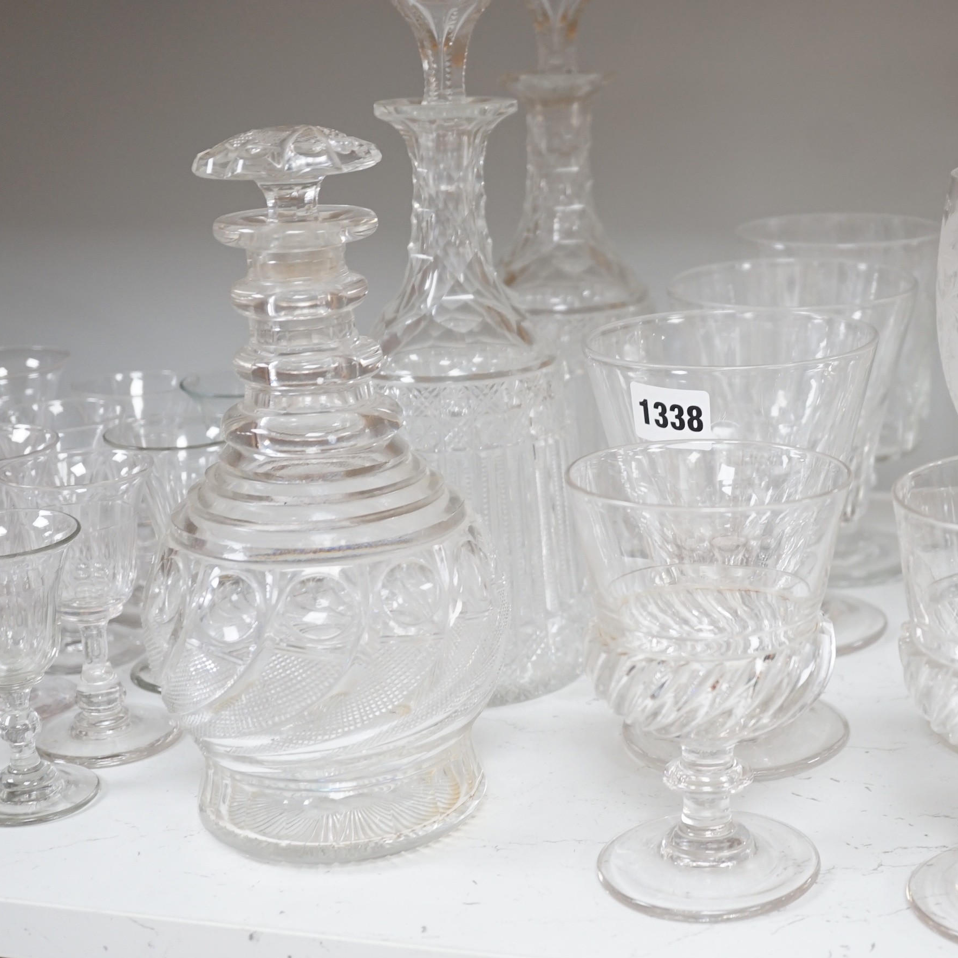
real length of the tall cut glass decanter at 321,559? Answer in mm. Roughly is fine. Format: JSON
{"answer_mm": 235}
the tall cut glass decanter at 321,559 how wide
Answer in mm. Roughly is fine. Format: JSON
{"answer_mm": 104}
